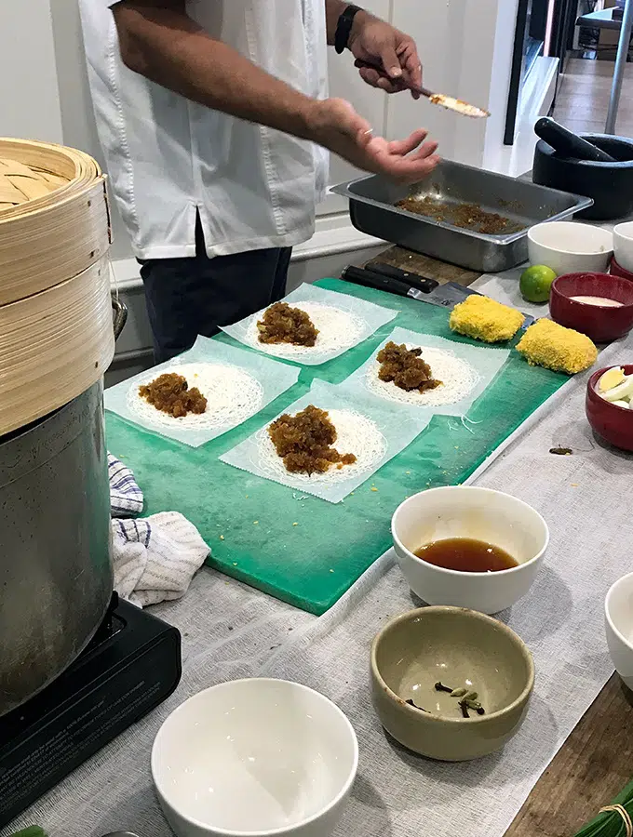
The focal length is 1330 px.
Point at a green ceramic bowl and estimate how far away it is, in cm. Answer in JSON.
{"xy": [455, 668], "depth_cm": 129.3}
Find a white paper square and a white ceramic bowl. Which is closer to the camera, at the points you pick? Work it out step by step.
White paper square: pixel (325, 314), depth: about 192.6 cm
White ceramic bowl: pixel (475, 524), depth: about 143.0 cm
Comparison: 143.0 < 192.6
Closer to the camera: white ceramic bowl
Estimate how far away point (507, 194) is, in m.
2.220
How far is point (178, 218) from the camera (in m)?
1.993
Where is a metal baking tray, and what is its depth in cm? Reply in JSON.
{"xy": [458, 192], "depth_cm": 227.2}
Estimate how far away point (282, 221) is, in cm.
204.1
